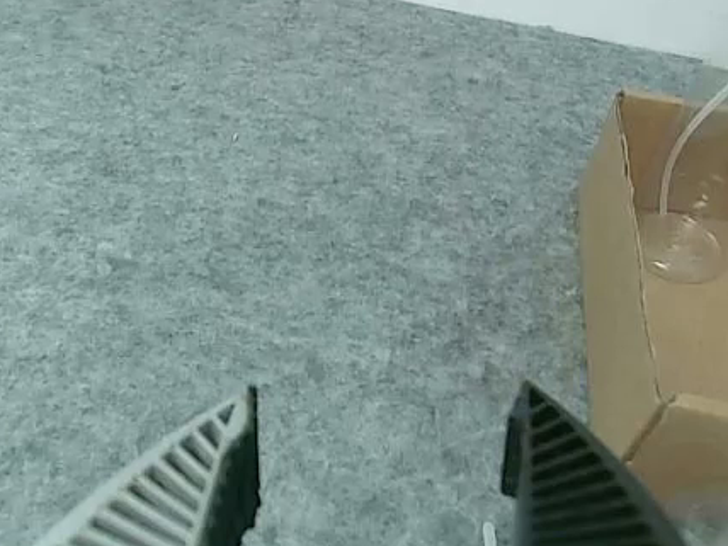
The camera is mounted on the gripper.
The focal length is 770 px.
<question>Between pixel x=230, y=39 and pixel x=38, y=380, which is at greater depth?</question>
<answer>pixel x=230, y=39</answer>
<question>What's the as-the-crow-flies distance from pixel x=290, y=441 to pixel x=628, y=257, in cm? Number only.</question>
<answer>15.0</answer>
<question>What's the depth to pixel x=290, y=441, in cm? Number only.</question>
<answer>28.9</answer>
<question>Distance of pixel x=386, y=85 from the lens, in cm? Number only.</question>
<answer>44.7</answer>
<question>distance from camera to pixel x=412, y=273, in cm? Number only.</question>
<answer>35.2</answer>
